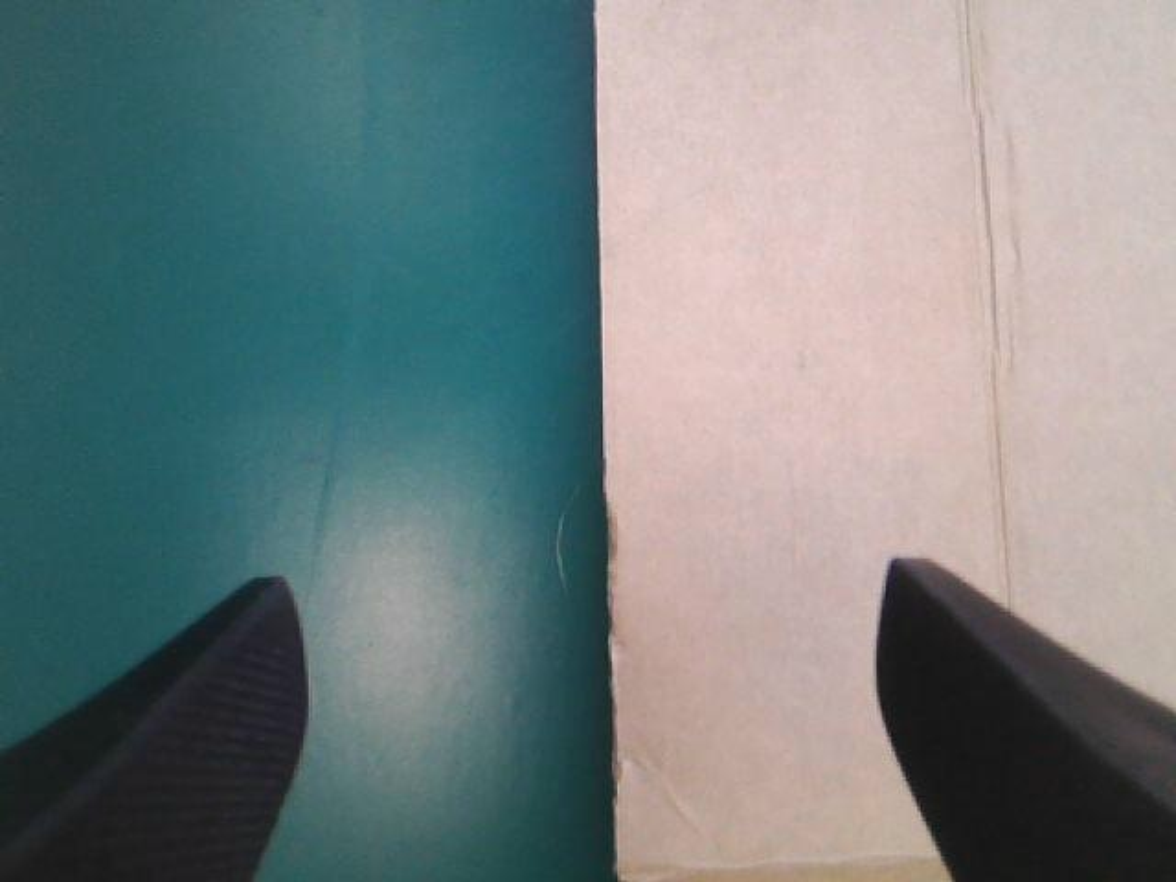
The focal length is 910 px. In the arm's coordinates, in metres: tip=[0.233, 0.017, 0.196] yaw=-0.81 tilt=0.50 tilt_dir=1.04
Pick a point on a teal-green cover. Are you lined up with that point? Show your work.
Teal-green cover: pixel (300, 302)
Spot straight below the gripper: (655, 565)
Gap right in the image ≈ -0.101 m
Gap up in the image ≈ 0.077 m
Image right, in the arm's axes = (cos(yaw), sin(yaw)) = (cos(-0.81), sin(-0.81)) = (0.689, -0.724)
Image up, in the arm's axes = (-sin(yaw), cos(yaw)) = (0.724, 0.689)
Move = gap right · image right + gap up · image up = -0.101 · (0.689, -0.724) + 0.077 · (0.724, 0.689) = (-0.014, 0.126) m
Target = tip + move = (0.233, 0.017) + (-0.014, 0.126) = (0.219, 0.143) m
Distance to move = √((-0.014)² + 0.126²) = 0.127 m
Lined up (within 0.02 m)? 0.127 ≥ 0.02, so no
